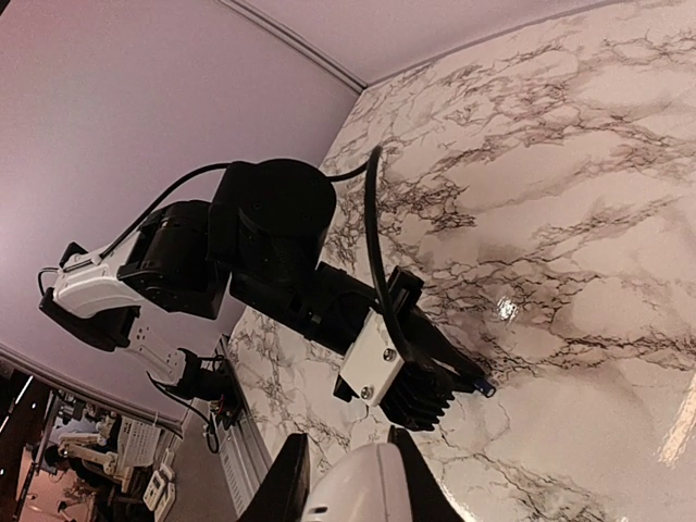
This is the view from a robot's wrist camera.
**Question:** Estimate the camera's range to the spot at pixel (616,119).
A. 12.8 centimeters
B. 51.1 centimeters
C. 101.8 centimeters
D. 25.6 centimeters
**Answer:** D. 25.6 centimeters

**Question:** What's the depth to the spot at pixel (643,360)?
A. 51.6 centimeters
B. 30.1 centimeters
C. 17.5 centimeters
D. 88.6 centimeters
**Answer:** C. 17.5 centimeters

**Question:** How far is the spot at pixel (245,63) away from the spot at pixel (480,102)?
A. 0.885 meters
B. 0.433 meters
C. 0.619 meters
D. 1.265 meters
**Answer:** C. 0.619 meters

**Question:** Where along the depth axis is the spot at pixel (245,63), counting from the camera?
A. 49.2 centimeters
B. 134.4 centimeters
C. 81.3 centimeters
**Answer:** C. 81.3 centimeters

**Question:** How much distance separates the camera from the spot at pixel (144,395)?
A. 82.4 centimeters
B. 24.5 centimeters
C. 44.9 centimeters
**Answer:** A. 82.4 centimeters

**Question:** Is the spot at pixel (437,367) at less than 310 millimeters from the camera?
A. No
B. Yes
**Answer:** B. Yes

